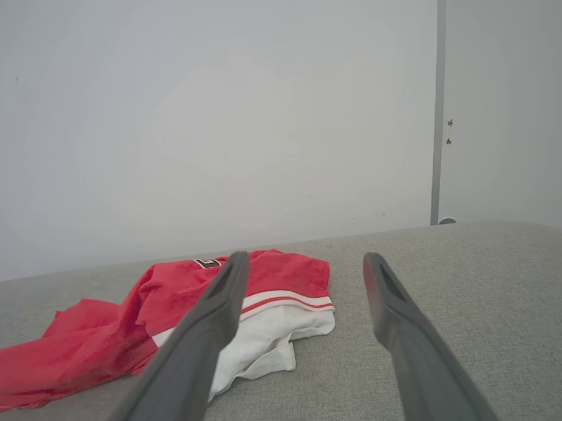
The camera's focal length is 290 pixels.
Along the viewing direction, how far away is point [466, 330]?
9.4 inches

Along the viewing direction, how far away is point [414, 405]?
2.4 inches

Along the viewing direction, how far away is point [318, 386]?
8.7 inches

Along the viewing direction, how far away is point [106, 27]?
19.6 inches

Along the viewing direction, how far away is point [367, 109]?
20.3 inches

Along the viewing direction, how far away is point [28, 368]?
10.2 inches

